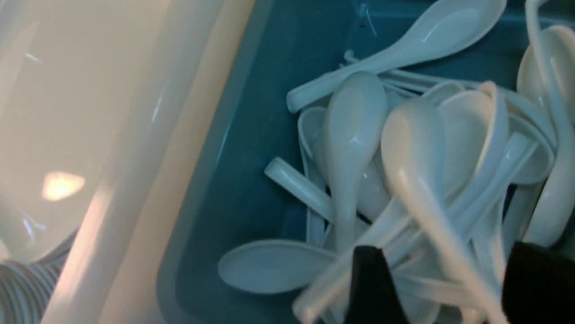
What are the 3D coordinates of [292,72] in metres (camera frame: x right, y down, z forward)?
(-0.002, -0.066, 0.277)

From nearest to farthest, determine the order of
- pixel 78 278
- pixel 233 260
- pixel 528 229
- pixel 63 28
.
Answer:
1. pixel 78 278
2. pixel 528 229
3. pixel 233 260
4. pixel 63 28

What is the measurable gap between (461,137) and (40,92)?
308 mm

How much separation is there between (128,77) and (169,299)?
0.156m

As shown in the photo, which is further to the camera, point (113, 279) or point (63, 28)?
point (63, 28)

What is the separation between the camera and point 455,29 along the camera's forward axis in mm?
263

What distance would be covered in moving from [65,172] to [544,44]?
315 millimetres

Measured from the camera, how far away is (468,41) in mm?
258

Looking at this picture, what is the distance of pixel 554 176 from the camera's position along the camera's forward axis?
214mm

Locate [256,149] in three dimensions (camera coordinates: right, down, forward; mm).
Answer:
(-26, -13, 266)

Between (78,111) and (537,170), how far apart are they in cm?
29.8

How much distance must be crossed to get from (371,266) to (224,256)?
0.170 meters

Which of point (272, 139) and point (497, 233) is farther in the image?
point (272, 139)

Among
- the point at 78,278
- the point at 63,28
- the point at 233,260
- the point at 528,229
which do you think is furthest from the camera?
the point at 63,28

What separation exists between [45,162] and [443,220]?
277 millimetres

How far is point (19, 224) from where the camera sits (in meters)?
0.299

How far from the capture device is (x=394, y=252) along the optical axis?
22.3 centimetres

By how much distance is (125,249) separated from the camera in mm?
208

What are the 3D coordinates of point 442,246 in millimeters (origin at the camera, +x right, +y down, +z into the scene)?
(71, 38, 200)

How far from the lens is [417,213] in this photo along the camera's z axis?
0.673 ft

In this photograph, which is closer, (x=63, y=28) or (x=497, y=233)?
(x=497, y=233)

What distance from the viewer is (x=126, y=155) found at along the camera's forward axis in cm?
19.4

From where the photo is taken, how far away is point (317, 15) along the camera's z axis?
0.938ft
